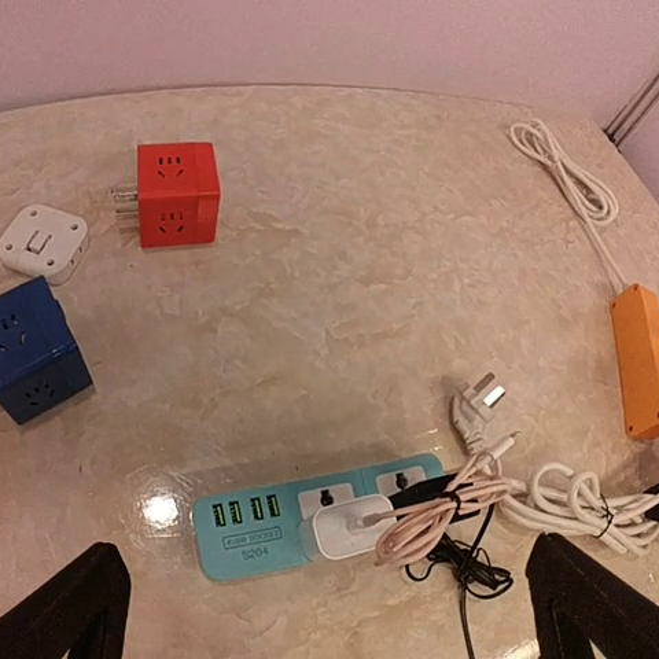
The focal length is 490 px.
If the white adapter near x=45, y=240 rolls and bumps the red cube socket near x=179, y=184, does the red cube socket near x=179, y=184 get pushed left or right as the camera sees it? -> right
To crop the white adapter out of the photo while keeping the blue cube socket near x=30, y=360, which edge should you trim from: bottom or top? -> top
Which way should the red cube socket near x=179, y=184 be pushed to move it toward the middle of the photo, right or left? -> right
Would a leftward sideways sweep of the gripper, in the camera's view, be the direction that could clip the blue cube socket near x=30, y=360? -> yes
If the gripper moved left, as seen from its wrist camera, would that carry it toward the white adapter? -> yes
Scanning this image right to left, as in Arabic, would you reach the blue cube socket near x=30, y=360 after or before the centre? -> after
